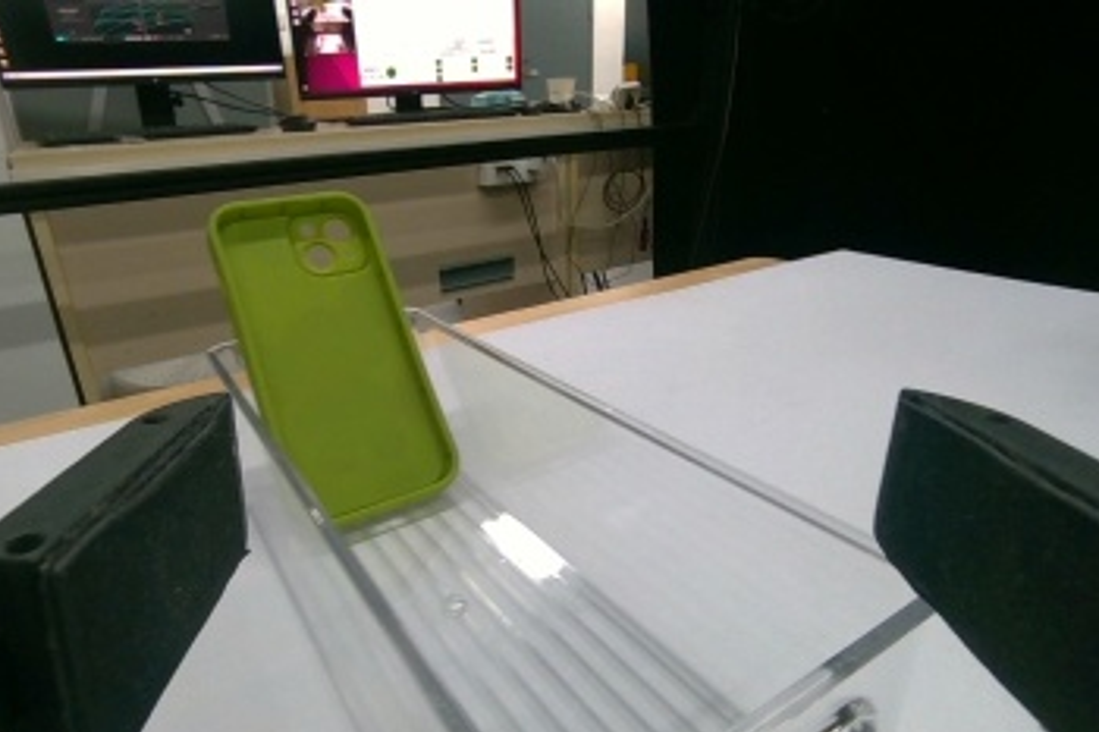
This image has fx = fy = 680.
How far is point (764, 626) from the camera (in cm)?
18.4
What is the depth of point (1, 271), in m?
1.187
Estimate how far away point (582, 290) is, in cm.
185.7
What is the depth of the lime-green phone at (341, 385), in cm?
31.4
